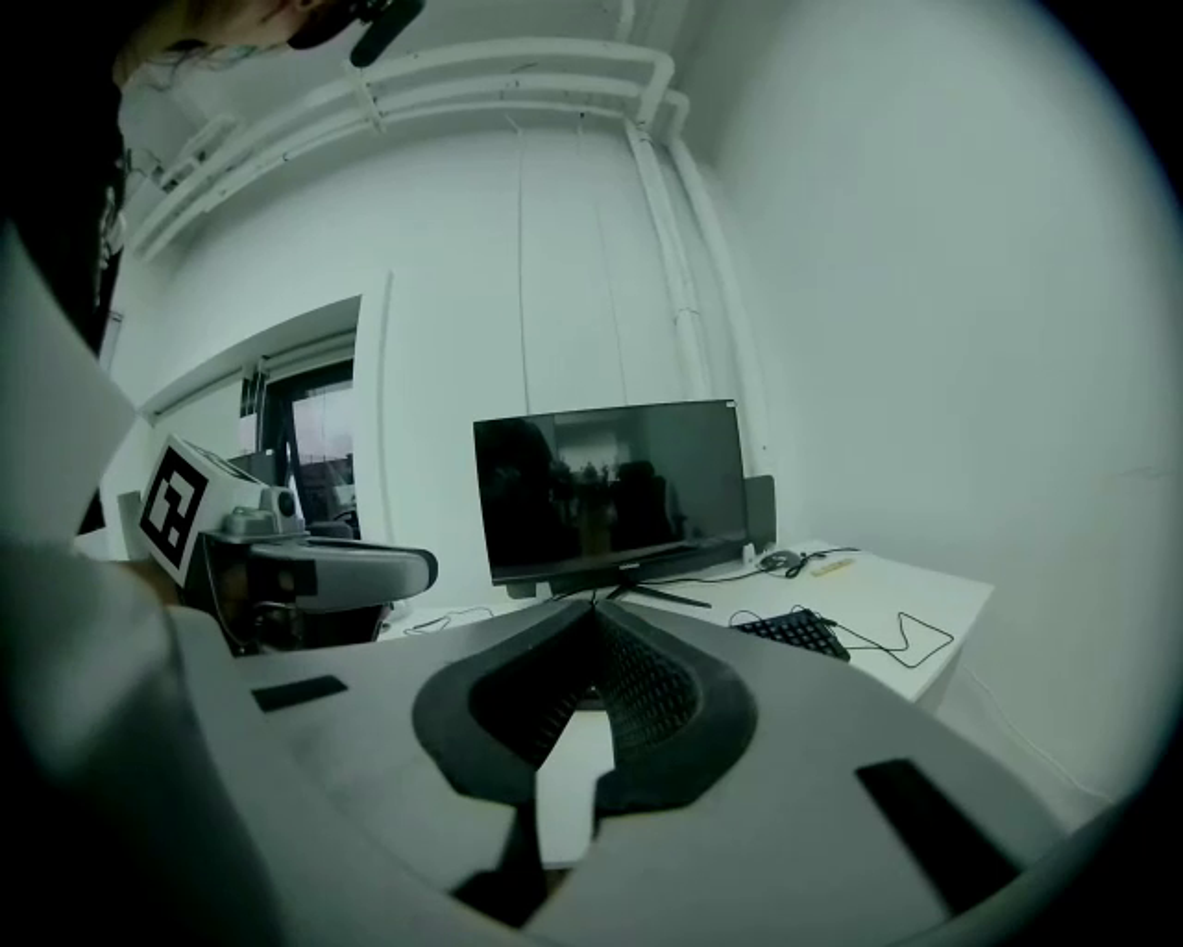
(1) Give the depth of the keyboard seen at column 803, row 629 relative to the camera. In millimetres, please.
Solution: 374 millimetres, roughly.
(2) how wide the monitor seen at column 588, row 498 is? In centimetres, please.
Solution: I'd say 37.9 centimetres.
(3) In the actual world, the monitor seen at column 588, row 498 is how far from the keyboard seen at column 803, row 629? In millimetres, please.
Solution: My estimate is 487 millimetres.
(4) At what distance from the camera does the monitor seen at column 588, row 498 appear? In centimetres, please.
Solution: 61.2 centimetres, roughly.
